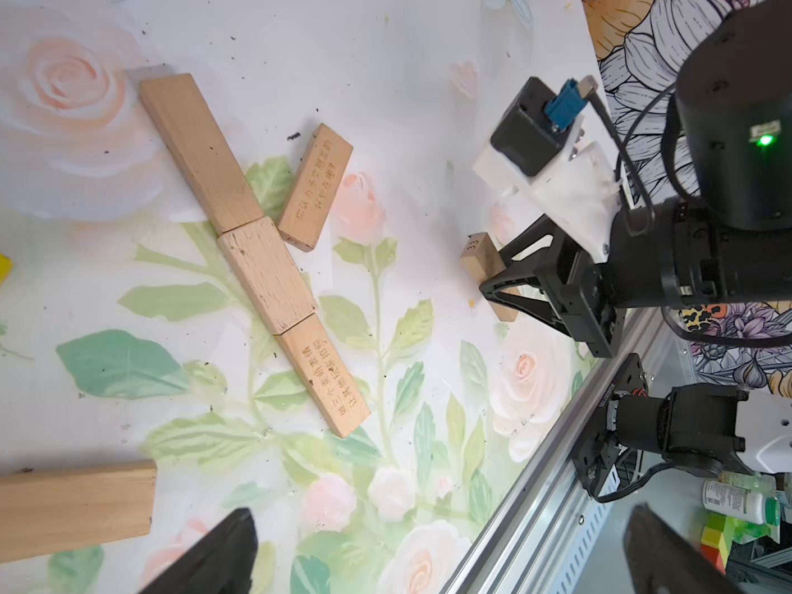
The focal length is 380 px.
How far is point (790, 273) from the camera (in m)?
0.178
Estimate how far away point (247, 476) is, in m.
0.219
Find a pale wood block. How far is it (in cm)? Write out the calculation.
Location: (174, 101)
Edge pixels: (176, 163), (224, 137)
Span in pixels = √((224 - 176)² + (163 - 137)²) = 55 px
Real span ≈ 2.7 cm
Depth = focal length · real span / span in pixels = 380 · 2.7 / 55 = 18.7 cm
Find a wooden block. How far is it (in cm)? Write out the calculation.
Location: (328, 155)
Edge pixels: (293, 244), (335, 132)
Span in pixels = √((335 - 293)² + (244 - 132)²) = 120 px
Real span ≈ 7.7 cm
Depth = focal length · real span / span in pixels = 380 · 7.7 / 120 = 24.4 cm
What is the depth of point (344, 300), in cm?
26.4
